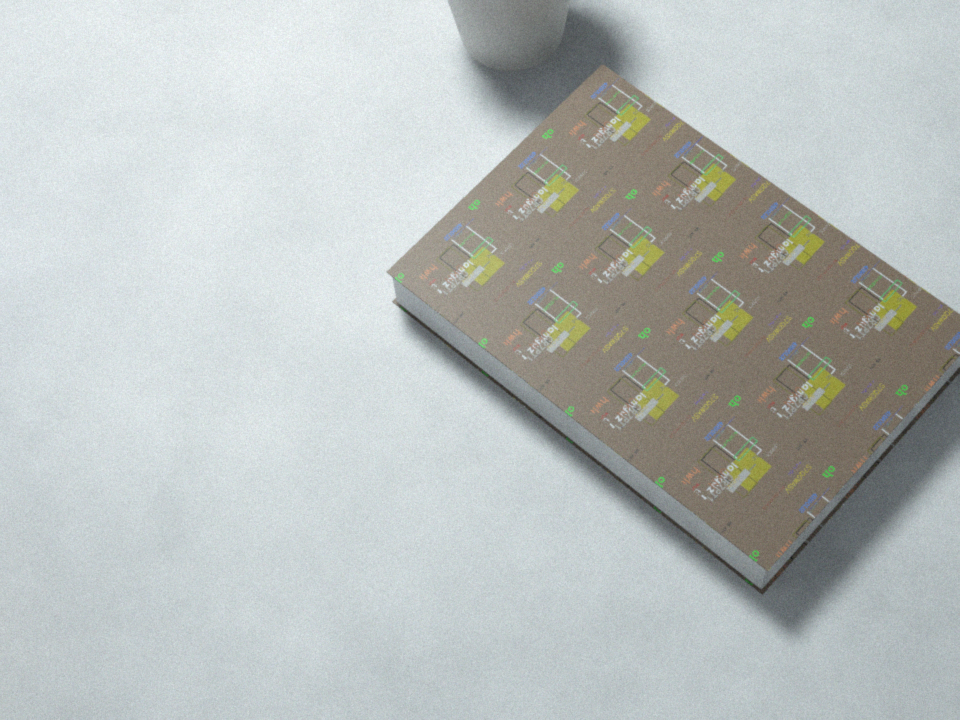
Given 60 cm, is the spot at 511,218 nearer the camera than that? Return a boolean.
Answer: false
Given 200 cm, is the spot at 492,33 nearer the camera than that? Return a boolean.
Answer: true
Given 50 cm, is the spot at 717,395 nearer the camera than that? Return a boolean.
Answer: false
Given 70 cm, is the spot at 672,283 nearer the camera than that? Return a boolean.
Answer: false
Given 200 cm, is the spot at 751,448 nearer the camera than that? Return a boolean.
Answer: true
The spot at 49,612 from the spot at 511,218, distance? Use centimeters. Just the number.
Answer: 30.0
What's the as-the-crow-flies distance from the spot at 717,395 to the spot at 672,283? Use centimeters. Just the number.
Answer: 6.5
